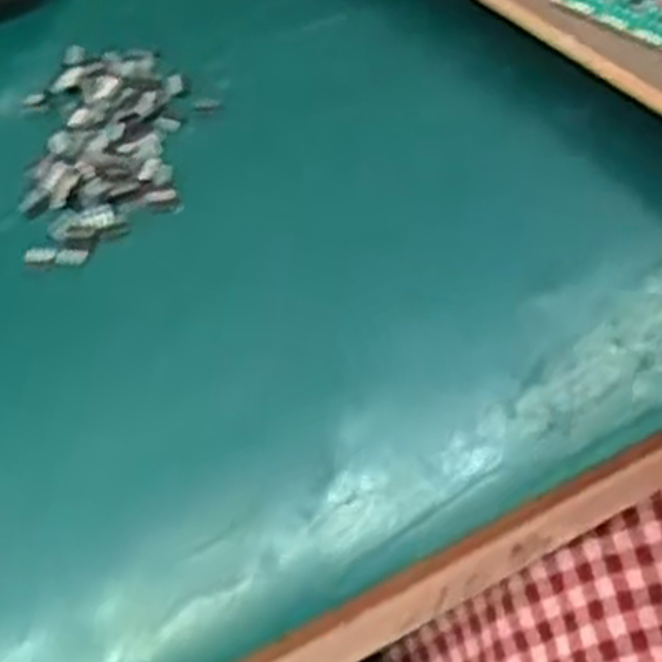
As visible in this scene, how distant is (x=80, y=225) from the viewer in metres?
0.399

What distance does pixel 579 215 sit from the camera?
0.396 meters

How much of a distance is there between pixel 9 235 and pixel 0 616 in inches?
4.89

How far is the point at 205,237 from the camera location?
403mm

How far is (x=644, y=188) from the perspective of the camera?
1.288 feet

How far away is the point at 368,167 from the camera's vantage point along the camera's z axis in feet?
1.384

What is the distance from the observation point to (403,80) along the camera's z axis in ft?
1.443

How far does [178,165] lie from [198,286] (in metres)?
0.048

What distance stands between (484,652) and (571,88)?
0.646 feet

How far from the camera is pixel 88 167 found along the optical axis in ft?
1.343

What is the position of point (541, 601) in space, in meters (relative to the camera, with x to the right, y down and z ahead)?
(0.069, 0.088, 0.405)

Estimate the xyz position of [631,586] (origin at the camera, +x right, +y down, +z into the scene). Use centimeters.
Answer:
(9.6, 8.0, 39.2)

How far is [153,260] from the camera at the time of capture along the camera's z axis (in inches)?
15.62

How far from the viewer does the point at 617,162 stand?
0.397 meters

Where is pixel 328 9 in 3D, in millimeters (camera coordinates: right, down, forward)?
(-1, -133, 465)
